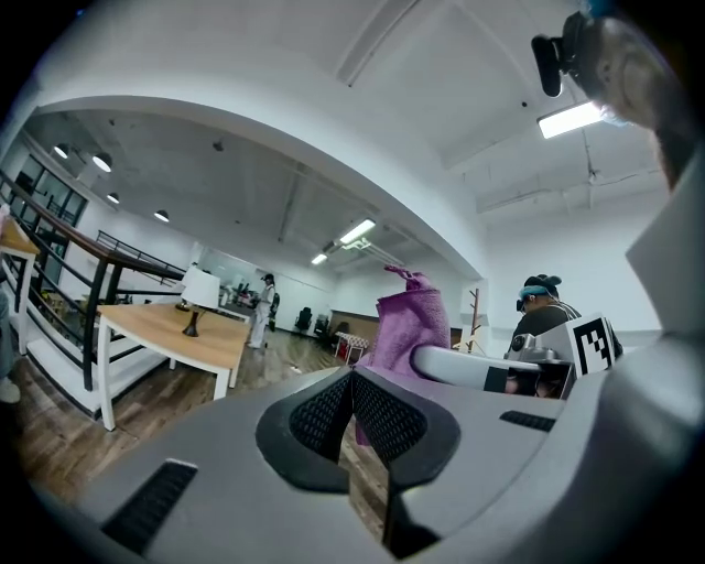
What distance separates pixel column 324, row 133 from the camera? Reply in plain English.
It's about 1.03 m away.
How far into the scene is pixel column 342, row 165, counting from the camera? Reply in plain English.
It's 1.12 m away.
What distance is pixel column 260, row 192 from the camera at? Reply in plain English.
Around 3.88 m.
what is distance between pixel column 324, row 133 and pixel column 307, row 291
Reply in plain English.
I'd say 6.32 m.
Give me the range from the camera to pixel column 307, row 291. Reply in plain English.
About 6.95 m from the camera.
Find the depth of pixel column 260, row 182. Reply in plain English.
It's roughly 3.52 m from the lens.
